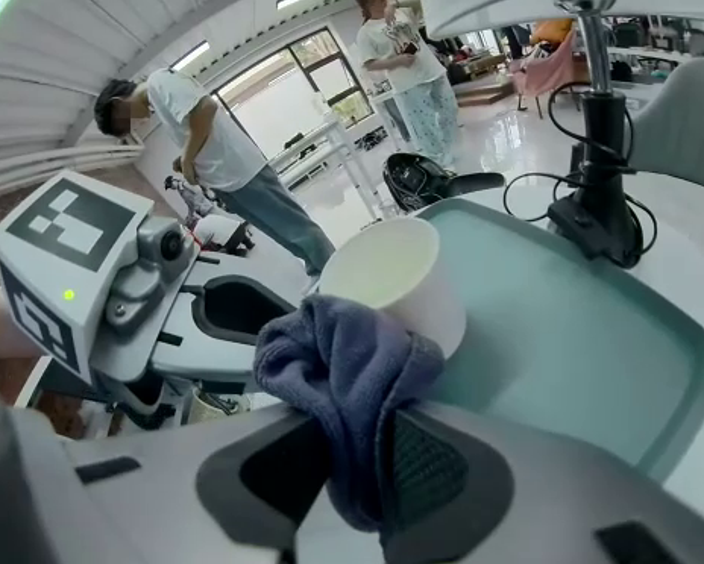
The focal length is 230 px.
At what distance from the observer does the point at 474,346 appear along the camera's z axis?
0.164 m

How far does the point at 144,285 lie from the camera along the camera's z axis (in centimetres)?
9.3

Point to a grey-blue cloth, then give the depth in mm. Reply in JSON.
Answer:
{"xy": [345, 367], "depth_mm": 93}

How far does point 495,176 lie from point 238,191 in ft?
4.594

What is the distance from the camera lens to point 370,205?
7.324ft

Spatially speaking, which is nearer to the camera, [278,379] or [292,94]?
[278,379]

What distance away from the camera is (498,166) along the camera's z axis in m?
1.510

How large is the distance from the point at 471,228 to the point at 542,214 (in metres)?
0.083

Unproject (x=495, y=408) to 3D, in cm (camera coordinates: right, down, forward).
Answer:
(9.5, 8.5, 12.7)

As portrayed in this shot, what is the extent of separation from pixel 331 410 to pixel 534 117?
3076 millimetres

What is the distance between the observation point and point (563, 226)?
0.486 ft

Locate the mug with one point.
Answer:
(398,276)

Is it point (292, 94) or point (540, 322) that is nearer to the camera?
point (540, 322)

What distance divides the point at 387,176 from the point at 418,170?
221mm

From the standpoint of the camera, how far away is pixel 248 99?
3.339 m

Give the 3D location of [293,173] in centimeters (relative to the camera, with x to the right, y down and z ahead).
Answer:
(-55.8, -103.6, 203.4)

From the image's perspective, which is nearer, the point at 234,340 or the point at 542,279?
the point at 234,340

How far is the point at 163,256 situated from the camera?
0.338 feet

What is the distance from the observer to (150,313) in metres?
0.096
